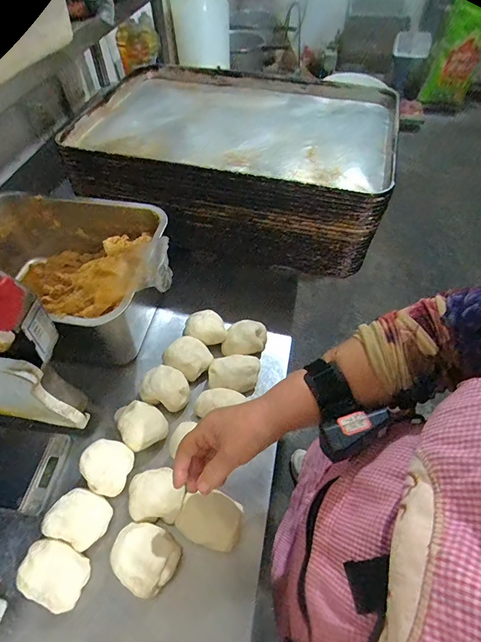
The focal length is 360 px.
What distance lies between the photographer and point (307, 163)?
25.30 inches

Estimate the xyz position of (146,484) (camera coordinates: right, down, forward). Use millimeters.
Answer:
(-120, 209, 461)

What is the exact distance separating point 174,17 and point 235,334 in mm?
1854

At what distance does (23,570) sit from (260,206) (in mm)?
594

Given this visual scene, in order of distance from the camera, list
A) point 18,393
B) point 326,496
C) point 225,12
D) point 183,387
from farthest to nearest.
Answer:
1. point 225,12
2. point 183,387
3. point 18,393
4. point 326,496

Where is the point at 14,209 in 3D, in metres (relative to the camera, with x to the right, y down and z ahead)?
(-0.407, -0.201, 0.651)

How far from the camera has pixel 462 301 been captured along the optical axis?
334 millimetres

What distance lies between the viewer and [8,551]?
45.5cm

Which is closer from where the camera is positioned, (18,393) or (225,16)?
(18,393)

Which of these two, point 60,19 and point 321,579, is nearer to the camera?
point 321,579

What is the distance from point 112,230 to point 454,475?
24.87 inches

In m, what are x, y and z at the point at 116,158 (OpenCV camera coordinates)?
(-0.215, -0.283, 0.630)

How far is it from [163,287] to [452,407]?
35.8cm

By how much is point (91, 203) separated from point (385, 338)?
21.15 inches

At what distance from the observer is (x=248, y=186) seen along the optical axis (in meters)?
0.597

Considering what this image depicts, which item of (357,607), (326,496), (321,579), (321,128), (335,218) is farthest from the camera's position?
(321,128)

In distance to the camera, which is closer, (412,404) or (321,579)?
(321,579)

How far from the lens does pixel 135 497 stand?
45.2 cm

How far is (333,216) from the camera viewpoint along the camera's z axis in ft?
1.967

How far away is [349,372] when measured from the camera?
1.184 feet

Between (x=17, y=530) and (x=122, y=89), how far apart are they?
876mm

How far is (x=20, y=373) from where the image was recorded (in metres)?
0.399

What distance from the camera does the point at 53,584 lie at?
0.404 m
